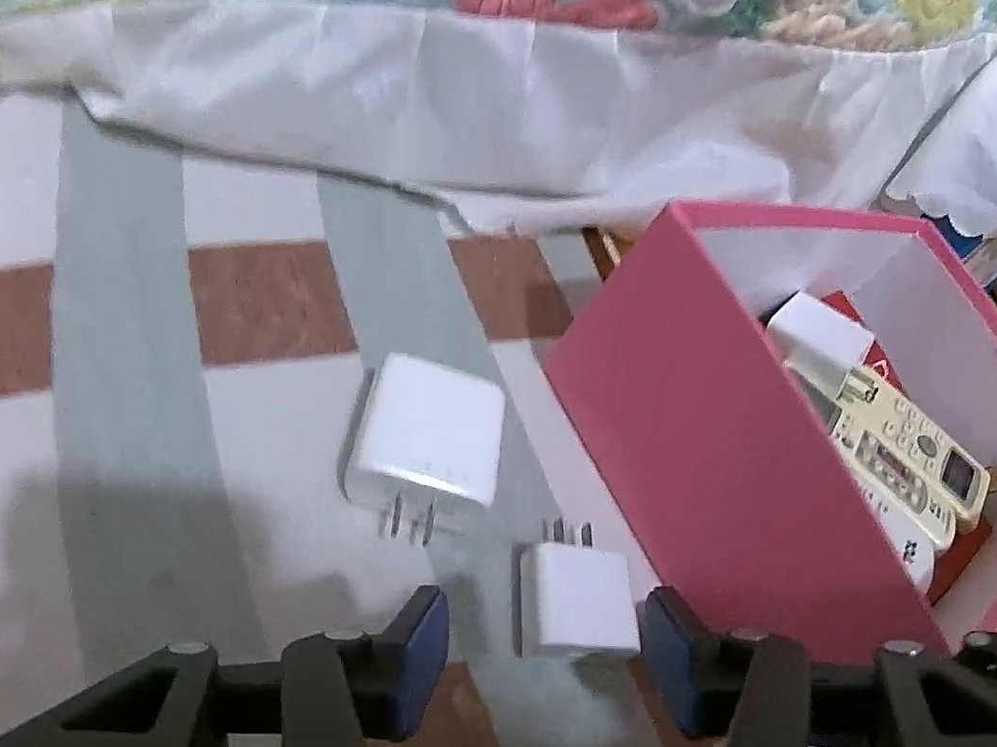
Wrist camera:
- How far off is the pink box at (731, 460) from the white skirt at (531, 79)?
- Approx. 8.2 inches
- Given the white skirt and the large white charger at (427, 436), return the one closer to the camera.
- The large white charger
- what's the real distance the large white charger at (427, 436) to the small white charger at (576, 602)
- Approx. 3.2 inches
- how wide the small white charger at (576, 602) is?
- Approx. 1.7 inches
- Quick one: depth of the small white charger at (576, 602)?
- Approx. 10.1 inches
- Quick one: depth of the pink box?
- Approx. 10.1 inches
